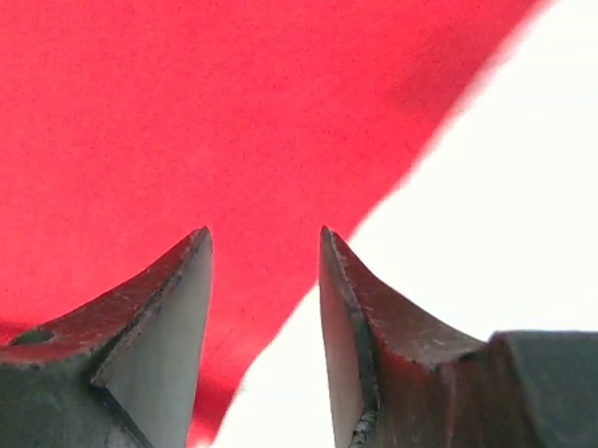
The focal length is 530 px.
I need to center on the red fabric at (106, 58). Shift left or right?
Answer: That's left.
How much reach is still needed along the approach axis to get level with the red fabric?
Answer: The red fabric: 8.0 cm.
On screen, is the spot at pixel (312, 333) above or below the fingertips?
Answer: The spot at pixel (312, 333) appears below the fingertips in the picture.
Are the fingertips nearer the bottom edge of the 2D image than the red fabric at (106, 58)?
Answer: Yes.
